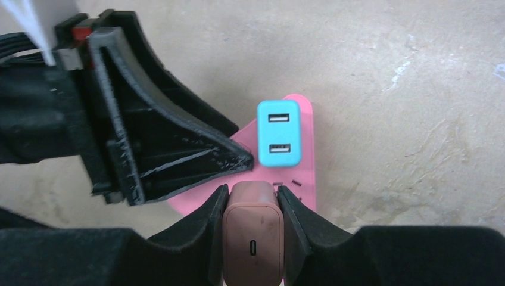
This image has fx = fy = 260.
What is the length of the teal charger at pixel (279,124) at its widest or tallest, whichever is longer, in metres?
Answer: That's around 0.040 m.
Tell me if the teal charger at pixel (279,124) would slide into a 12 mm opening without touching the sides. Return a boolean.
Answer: false
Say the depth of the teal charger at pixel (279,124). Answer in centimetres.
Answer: Around 15.3 cm.
